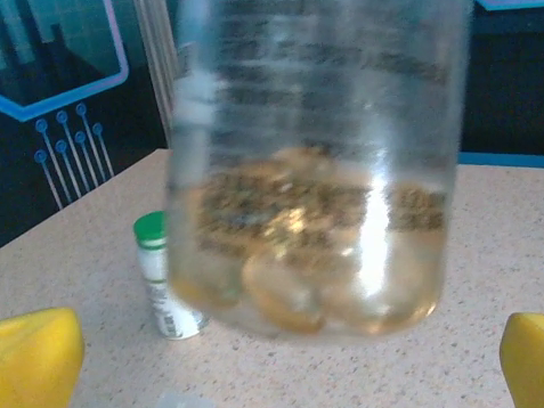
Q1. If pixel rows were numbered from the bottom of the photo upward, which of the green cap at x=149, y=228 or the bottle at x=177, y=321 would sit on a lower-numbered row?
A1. the bottle

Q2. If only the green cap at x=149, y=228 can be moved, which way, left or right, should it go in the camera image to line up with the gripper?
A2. right

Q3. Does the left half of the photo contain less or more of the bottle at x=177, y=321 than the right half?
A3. more

